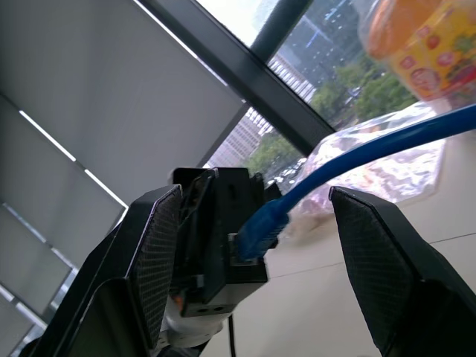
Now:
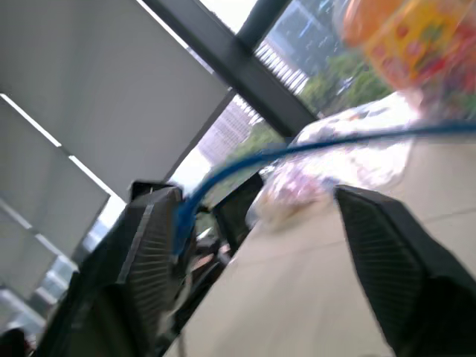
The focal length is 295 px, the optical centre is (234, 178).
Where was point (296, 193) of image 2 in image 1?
[320, 204]
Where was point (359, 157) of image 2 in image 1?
[387, 167]
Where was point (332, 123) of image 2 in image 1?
[353, 134]
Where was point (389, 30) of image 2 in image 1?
[418, 41]
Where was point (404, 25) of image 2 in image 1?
[435, 36]
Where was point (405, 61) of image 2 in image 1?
[436, 71]
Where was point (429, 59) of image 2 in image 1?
[462, 68]
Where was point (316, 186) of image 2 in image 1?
hidden
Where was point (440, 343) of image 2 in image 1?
on the gripper
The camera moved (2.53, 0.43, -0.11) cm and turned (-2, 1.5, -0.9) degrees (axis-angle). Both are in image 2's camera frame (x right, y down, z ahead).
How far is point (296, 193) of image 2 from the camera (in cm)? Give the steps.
Match in image 1: (320, 204)
Lens distortion: small
Without the rotation = (320, 204) rotated by (2, -1.5, 0.9) degrees = (311, 195)
Disparity in x = 311 - 296 = 15 px
Pixels from centre = 311 - 234 = 77 px
Depth = (focal length * move right - pixels from centre * move ahead) / disparity = (295 * 2.53 - 77 * (-0.11)) / 15 = (746.35 - (-8.47)) / 15 = 754.82 / 15 = 50.3 cm
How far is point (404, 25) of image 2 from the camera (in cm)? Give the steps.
Match in image 1: (435, 36)
Lens distortion: small
Without the rotation = (435, 36) rotated by (2, -1.5, 0.9) degrees = (429, 29)
Disparity in x = 429 - 404 = 25 px
Pixels from centre = 429 - 234 = 195 px
Depth = (focal length * move right - pixels from centre * move ahead) / disparity = (295 * 2.53 - 195 * (-0.11)) / 25 = (746.35 - (-21.45)) / 25 = 767.8 / 25 = 30.7 cm
